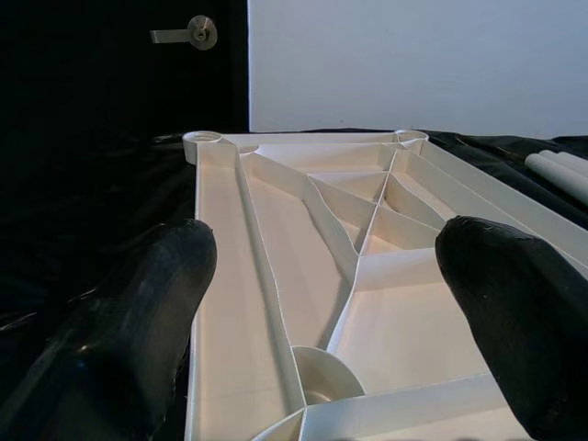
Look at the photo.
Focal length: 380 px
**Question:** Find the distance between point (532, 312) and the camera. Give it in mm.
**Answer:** Roughly 66 mm

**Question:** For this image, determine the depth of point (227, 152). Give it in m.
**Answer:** Roughly 0.49 m

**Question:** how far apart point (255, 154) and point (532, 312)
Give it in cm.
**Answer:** Roughly 43 cm

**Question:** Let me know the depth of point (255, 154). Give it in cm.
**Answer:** Roughly 47 cm

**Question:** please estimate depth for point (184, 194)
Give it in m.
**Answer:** Roughly 0.41 m

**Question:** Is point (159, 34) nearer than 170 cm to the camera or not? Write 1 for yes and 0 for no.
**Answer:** 1

